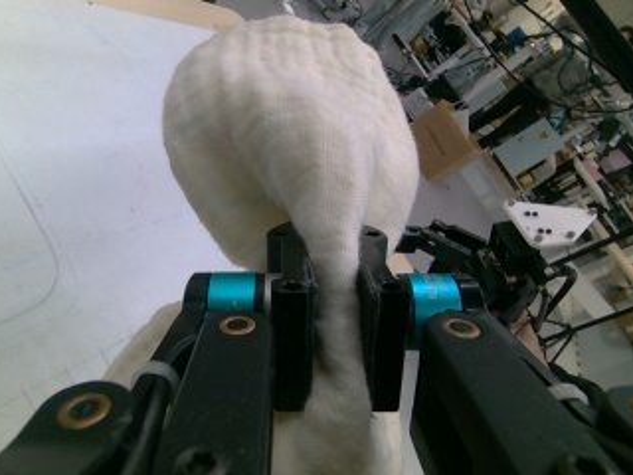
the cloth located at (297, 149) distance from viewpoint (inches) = 3.7
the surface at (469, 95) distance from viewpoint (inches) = 128.6
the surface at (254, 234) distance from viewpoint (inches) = 4.3
